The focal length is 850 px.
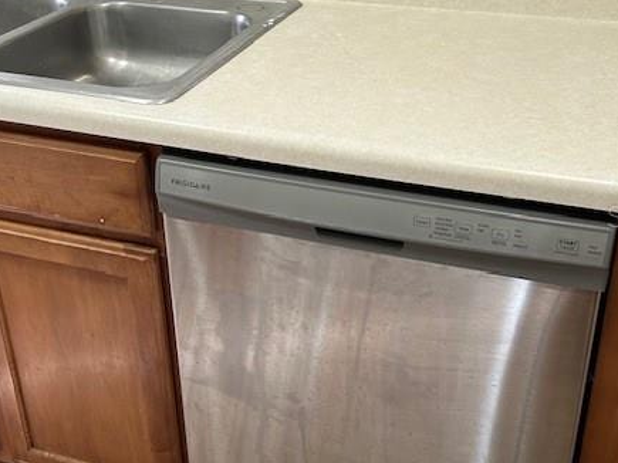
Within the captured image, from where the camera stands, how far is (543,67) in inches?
50.8

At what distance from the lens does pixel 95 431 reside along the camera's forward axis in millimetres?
1495

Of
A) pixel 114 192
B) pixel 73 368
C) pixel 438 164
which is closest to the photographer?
pixel 438 164

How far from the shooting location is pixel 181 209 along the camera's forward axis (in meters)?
1.15

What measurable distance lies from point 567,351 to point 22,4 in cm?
127

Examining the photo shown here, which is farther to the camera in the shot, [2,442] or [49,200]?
[2,442]

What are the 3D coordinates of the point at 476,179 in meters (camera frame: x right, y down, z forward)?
(0.20, -0.06, 0.99)

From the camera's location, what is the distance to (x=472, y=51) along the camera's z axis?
1354 mm

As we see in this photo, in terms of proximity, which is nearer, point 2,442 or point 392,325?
point 392,325

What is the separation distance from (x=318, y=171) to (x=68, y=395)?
0.68 metres

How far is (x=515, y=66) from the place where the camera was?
1.30m

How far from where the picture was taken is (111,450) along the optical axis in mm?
1509

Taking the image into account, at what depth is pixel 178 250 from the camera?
121cm

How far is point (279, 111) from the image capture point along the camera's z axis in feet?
3.73

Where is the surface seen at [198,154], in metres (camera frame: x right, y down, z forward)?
(-0.15, -0.11, 1.15)

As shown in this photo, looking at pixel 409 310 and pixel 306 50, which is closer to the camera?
pixel 409 310

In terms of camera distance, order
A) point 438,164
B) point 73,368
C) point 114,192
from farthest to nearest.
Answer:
point 73,368
point 114,192
point 438,164

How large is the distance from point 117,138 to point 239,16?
0.50 m

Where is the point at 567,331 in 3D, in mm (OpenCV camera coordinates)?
(312, 121, 1033)

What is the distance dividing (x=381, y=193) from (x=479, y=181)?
12 cm

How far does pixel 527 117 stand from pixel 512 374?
0.33 metres

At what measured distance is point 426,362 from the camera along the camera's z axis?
44.4 inches

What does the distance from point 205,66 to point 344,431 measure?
58 cm
